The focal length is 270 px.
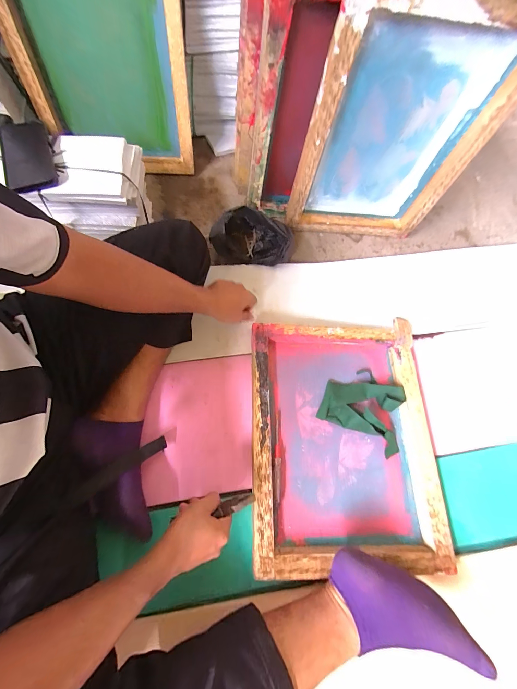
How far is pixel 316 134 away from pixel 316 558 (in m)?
0.80

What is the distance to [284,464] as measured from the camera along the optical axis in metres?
0.58

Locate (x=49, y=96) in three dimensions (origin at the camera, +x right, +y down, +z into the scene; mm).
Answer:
(-497, -592, 565)

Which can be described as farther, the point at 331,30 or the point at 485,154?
the point at 485,154

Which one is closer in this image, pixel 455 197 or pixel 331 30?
pixel 331 30

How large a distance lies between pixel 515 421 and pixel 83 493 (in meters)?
0.89

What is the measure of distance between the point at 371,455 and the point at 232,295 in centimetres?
44.5

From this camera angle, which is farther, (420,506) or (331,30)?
(420,506)

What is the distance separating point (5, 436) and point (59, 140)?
0.51 m

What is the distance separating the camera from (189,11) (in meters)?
0.53

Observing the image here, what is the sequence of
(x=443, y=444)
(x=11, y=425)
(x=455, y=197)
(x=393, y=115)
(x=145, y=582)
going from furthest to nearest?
(x=455, y=197) > (x=443, y=444) > (x=393, y=115) > (x=145, y=582) > (x=11, y=425)

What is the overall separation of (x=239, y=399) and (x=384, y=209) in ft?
2.27

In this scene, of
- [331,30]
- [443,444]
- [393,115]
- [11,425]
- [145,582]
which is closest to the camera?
[11,425]

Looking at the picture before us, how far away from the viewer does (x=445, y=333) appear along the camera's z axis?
28.03 inches

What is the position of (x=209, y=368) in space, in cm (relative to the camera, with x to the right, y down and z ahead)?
(-11.5, 4.7, 62.0)

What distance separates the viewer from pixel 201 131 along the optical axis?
0.78 m

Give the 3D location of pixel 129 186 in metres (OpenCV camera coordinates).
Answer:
(-0.249, -0.307, 0.481)

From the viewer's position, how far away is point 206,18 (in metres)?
0.55

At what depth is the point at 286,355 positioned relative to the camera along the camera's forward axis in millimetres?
621

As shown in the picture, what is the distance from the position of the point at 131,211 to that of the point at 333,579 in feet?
2.53

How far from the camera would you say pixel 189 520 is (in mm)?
428

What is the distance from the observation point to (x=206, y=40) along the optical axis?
0.59 meters

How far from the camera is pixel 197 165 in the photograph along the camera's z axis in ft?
2.45
